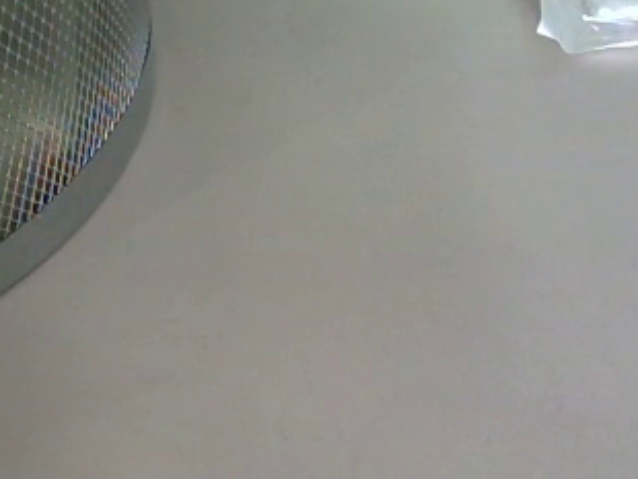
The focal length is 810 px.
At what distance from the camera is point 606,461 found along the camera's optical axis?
0.561ft

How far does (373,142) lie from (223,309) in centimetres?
6.8

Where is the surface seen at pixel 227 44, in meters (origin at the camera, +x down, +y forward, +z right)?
(-0.063, 0.262, -0.030)

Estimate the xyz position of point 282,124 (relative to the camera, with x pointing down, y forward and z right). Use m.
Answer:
(-0.033, 0.236, -0.011)

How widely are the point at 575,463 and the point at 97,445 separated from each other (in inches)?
3.90

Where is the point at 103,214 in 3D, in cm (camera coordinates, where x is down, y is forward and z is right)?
(-0.7, 21.5, -5.9)

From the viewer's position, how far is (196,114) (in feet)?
0.792

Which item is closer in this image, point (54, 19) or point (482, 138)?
point (54, 19)

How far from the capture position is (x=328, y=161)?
227mm

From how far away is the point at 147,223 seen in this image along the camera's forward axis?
0.213m

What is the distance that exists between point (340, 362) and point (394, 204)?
50 millimetres

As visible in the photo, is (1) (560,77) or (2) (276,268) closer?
(2) (276,268)

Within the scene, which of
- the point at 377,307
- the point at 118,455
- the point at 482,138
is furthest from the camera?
the point at 482,138

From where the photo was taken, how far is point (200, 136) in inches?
9.23

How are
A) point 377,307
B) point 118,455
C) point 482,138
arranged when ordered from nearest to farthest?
point 118,455, point 377,307, point 482,138

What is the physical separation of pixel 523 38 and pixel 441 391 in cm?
12.6

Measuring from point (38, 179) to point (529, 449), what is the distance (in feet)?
0.418

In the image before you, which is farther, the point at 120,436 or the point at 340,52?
the point at 340,52

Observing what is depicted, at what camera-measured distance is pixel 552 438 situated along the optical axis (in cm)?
17.4

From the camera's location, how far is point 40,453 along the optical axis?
0.560ft

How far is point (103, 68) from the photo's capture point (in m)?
0.207

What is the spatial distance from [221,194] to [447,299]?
0.217 feet

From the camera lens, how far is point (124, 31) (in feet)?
0.712
